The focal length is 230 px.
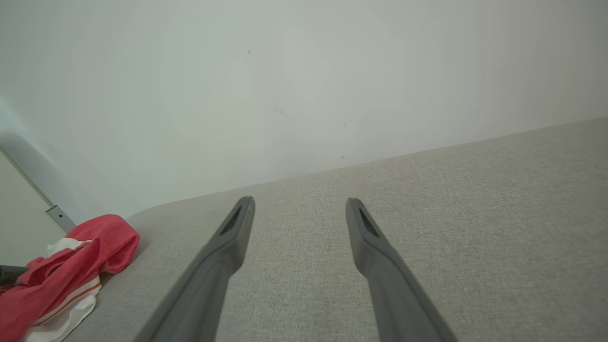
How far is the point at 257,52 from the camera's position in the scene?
53.1 cm

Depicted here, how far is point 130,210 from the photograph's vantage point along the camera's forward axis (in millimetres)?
886

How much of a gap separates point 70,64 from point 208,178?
506mm

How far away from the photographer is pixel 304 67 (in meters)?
0.528

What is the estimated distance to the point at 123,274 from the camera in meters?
0.295

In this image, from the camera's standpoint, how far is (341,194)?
0.298 metres

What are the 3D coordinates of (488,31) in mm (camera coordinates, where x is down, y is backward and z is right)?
(-271, -430, 361)

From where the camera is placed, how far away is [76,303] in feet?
0.843

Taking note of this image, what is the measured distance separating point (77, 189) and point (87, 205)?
7.9 cm

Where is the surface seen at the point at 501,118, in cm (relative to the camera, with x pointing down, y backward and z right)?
(-11.8, -51.3, 45.6)

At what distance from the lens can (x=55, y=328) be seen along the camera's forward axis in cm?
23.2

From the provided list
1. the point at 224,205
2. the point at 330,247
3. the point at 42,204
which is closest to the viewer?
the point at 330,247

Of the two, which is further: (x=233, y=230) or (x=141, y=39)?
(x=141, y=39)

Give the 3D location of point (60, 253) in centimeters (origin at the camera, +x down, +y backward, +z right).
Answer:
(10.6, -28.4, -30.8)

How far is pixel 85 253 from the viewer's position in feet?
0.893

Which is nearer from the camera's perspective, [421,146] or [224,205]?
[224,205]

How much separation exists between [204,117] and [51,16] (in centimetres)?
49.2

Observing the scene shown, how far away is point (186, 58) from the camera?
56.9cm

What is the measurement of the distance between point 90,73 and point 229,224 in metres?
0.845

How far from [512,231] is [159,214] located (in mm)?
518

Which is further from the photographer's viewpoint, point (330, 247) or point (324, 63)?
point (324, 63)

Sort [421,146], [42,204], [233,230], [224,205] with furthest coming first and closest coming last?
[42,204]
[421,146]
[224,205]
[233,230]

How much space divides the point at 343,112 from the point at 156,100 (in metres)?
0.512
